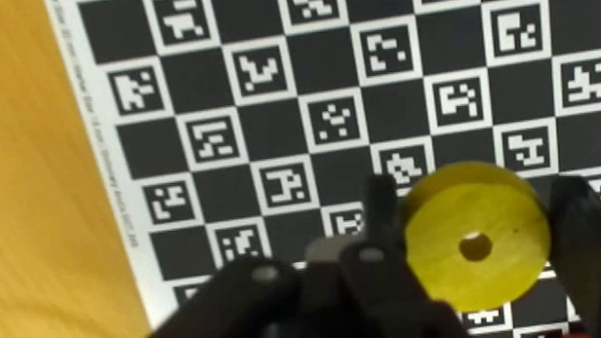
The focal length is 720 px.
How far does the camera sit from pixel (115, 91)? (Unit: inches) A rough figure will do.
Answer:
It's roughly 9 inches from the lens.
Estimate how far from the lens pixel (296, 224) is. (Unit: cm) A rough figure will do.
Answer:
Pixel (296, 224) sits about 25 centimetres away.
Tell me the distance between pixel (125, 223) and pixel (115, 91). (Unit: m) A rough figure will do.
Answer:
About 0.05 metres, straight-line.
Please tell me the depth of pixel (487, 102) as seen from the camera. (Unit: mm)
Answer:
About 223 millimetres.
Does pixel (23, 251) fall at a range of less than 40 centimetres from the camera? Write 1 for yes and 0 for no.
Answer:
1
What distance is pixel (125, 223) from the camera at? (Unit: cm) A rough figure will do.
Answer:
Estimated at 25 centimetres.
